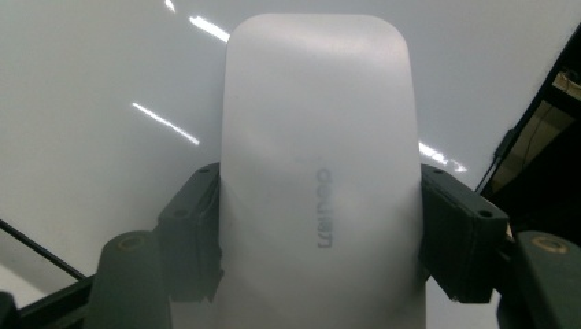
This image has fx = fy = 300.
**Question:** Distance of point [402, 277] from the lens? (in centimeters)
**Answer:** 8.3 cm

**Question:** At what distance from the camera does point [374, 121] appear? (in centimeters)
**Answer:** 8.8 cm

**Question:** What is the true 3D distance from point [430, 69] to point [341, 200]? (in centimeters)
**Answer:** 7.9 cm

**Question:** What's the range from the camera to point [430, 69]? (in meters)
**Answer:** 0.124 m

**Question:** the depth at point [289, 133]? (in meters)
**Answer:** 0.086 m

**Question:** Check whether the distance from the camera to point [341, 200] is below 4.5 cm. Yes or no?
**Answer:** no

